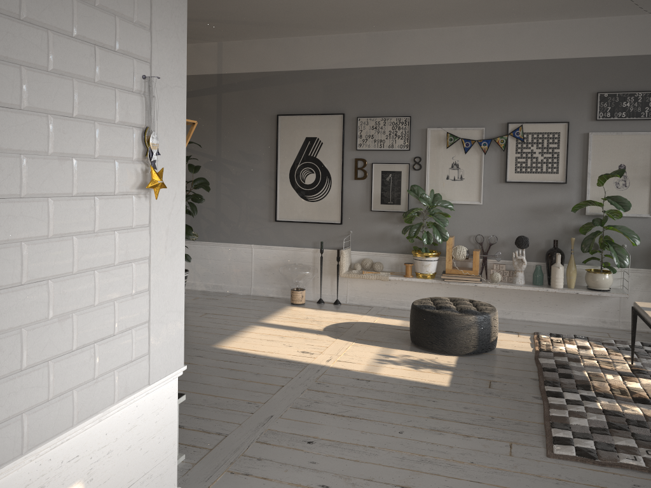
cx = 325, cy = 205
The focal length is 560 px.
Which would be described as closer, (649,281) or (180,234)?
(180,234)

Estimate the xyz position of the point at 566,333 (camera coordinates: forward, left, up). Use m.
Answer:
(5.24, -2.24, -1.19)

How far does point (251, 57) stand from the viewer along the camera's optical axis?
6.59 metres

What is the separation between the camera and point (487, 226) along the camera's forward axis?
5.82m

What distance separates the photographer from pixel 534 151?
563 centimetres

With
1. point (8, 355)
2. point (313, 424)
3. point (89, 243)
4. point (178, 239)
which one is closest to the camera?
point (8, 355)

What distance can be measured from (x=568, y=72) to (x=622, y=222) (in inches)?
61.2

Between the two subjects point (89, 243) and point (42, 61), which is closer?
point (42, 61)

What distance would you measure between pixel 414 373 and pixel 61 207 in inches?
119

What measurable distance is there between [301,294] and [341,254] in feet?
2.11

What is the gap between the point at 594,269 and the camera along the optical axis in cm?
544

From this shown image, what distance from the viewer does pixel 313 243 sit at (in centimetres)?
643

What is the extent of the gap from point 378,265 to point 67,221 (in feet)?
15.0

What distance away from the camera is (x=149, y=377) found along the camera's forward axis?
2.12 meters

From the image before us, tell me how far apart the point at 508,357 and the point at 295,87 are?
3.69 metres

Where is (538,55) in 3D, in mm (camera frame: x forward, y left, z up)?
(5601, -2118, 1494)

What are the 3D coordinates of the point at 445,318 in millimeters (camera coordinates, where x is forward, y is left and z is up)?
(4464, -956, -893)

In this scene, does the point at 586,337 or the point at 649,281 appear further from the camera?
the point at 649,281

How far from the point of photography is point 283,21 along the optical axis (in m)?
5.79

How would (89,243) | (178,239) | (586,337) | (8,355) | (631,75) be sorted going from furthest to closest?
(631,75), (586,337), (178,239), (89,243), (8,355)

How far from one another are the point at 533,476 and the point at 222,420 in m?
1.67

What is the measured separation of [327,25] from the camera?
5.90 meters

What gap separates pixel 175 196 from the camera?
7.32ft
